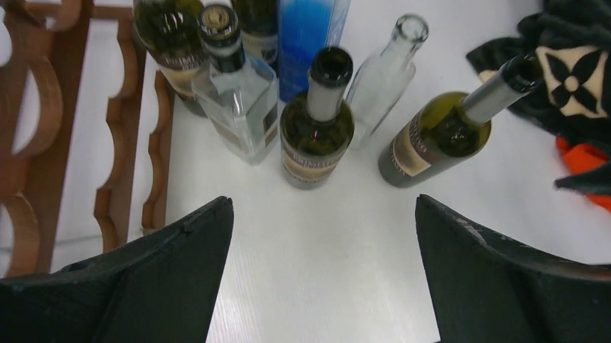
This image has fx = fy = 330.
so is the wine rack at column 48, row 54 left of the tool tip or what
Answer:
Yes
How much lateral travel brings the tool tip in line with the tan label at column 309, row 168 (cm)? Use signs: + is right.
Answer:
-1.6
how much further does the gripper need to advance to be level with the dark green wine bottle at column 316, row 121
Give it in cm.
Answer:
12.9
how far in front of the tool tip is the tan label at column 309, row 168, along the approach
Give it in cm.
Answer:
13.7
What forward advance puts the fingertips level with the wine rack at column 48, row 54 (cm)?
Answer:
12.4
